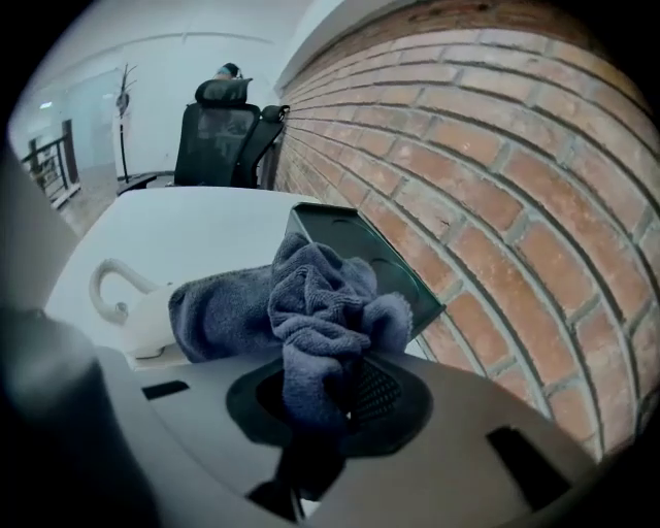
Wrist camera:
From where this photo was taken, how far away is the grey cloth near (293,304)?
9.4 centimetres
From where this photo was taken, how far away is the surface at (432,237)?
20.6 centimetres
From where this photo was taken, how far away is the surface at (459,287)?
17.4 centimetres
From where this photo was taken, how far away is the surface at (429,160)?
19.5 centimetres
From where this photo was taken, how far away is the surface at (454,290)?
18.0 centimetres
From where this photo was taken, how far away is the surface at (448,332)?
18.4 centimetres
